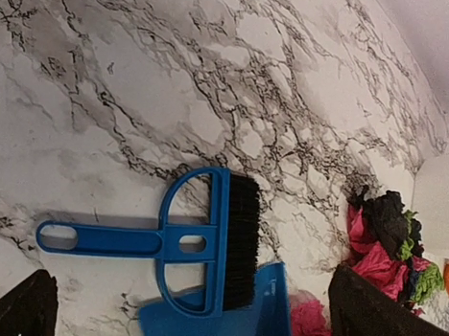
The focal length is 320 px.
> Coming at the dustpan at pixel 261,324 from the side nearest the gripper: is that from the left or right in the image?
(1) right
(2) left
(2)
> Ranking the objects by how close they appear to the image's bottom edge, closest first, does the blue brush at pixel 228,254 rank above the dustpan at pixel 261,324?
(1) yes
(2) no
(2)
